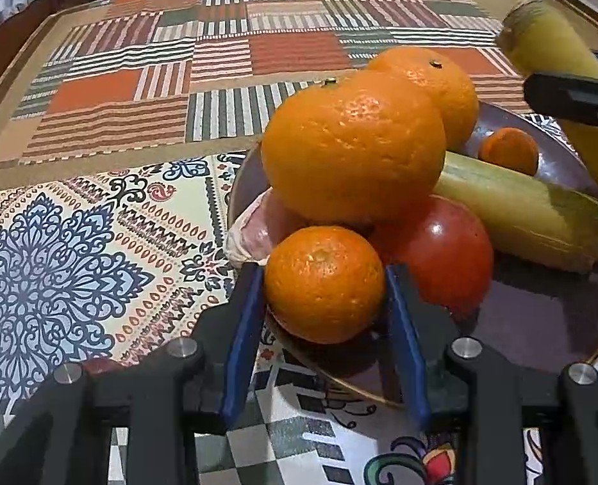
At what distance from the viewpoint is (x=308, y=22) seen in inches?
30.05

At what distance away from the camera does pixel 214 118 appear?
0.55 meters

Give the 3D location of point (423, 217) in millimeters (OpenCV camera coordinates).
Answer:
(42, -8, 127)

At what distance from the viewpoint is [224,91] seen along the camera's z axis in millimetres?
593

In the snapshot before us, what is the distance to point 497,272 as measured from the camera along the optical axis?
0.16m

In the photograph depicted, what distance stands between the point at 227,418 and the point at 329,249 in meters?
0.06

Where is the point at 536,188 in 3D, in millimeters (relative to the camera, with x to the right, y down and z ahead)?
(98, -19, 141)

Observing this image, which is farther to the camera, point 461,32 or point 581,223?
point 461,32

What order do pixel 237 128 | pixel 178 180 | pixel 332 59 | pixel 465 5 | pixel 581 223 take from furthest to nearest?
pixel 465 5
pixel 332 59
pixel 237 128
pixel 178 180
pixel 581 223

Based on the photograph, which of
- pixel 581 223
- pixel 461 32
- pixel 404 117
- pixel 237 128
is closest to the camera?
pixel 404 117

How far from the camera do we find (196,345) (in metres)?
0.08

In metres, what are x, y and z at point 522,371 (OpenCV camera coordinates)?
(0.048, 0.031, 0.074)

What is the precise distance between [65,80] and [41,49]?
0.824ft

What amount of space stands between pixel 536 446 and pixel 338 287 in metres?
0.11

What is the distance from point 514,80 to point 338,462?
0.76 m

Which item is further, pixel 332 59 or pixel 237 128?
pixel 332 59

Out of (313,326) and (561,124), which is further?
(561,124)

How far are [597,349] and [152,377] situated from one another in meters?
0.15

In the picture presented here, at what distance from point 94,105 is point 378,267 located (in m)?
0.63

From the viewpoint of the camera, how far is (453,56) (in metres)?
0.68

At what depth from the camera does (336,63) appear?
64.7cm

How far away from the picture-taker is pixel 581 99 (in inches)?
4.22

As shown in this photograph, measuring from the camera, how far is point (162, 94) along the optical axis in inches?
23.26
